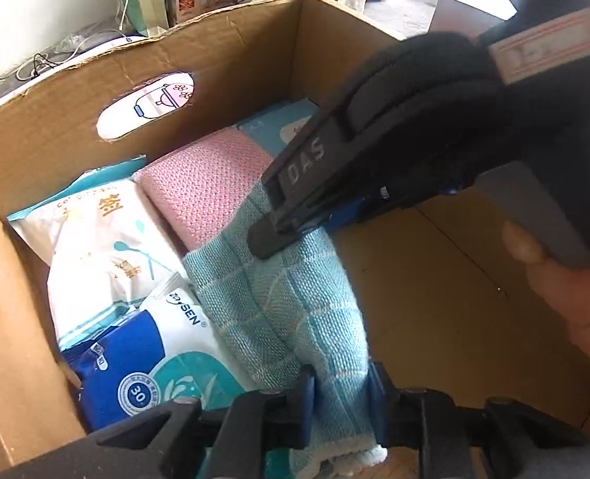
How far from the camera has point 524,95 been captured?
0.087 m

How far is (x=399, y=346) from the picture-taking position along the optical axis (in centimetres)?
23.2

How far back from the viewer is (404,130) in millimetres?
99

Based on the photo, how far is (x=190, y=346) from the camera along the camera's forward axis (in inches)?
6.89

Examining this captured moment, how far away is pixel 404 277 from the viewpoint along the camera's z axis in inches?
10.23

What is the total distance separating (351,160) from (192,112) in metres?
0.223

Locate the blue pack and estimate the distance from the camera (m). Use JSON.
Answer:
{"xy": [143, 360], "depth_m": 0.171}

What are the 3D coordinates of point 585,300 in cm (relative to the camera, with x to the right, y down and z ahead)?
(9.8, 1.8, 10.5)

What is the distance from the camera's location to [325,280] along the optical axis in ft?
0.476

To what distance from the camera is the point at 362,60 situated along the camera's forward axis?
268mm

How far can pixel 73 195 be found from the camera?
0.242 metres

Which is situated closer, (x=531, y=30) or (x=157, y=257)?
(x=531, y=30)

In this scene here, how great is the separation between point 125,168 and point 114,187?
0.092 feet

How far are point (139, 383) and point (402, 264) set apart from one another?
0.186 meters

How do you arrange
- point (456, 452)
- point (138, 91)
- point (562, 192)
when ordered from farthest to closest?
point (138, 91), point (562, 192), point (456, 452)

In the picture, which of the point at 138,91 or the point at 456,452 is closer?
the point at 456,452

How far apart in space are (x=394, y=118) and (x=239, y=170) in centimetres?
18.3

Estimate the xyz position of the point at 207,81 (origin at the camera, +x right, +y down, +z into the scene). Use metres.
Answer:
(-0.070, -0.123, 0.283)
